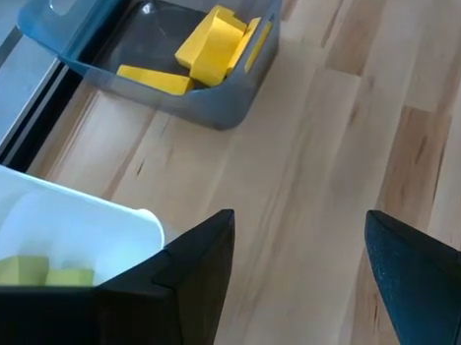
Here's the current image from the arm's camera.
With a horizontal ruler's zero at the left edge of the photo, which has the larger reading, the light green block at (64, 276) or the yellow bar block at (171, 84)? The yellow bar block.
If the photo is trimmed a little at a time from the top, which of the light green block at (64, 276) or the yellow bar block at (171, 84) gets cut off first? The yellow bar block.
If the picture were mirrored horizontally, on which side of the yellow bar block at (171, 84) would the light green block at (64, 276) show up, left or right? Right.
